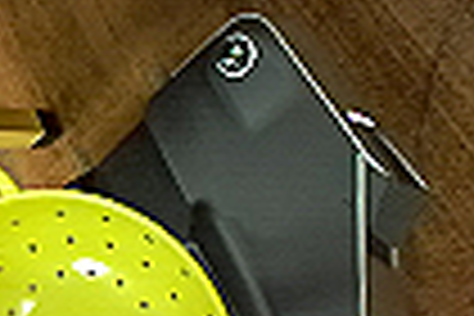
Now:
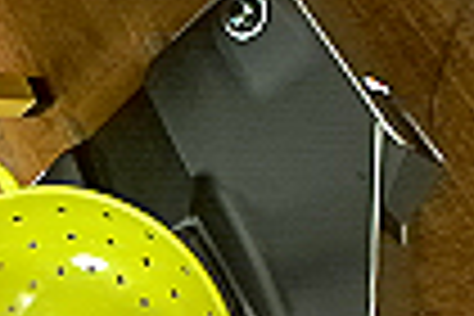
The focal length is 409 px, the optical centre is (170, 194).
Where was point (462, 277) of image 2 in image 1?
[460, 300]
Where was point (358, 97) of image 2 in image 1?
[341, 129]
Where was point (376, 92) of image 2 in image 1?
[358, 124]
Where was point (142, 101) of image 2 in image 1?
[143, 133]
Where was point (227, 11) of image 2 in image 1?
[219, 52]
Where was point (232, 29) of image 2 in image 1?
[223, 68]
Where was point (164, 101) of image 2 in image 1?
[163, 134]
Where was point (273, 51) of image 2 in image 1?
[261, 89]
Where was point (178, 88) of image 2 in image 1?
[176, 122]
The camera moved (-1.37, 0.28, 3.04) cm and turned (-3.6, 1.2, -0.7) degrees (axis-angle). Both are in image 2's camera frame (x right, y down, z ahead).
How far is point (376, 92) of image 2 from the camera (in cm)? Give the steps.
Match in image 1: (358, 124)
Lens distortion: small
Without the rotation = (358, 124) rotated by (3.6, -1.2, 0.7) degrees = (351, 100)
Disparity in x = 351 - 376 = -25 px
Pixels from centre = 351 - 170 = 181 px
Depth = (focal length × move right - pixels from centre × move ahead) / disparity = (409 × (-1.37) - 181 × 3.04) / (-25) = (-560.33 - 550.24) / (-25) = -1110.57 / (-25) = 44.4 cm
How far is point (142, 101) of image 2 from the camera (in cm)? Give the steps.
Match in image 1: (143, 133)
Lens distortion: small
Without the rotation = (143, 133) rotated by (3.6, -1.2, 0.7) degrees = (135, 106)
Disparity in x = 135 - 142 = -7 px, too small to triangulate
Estimated depth ≈ 63.9 cm
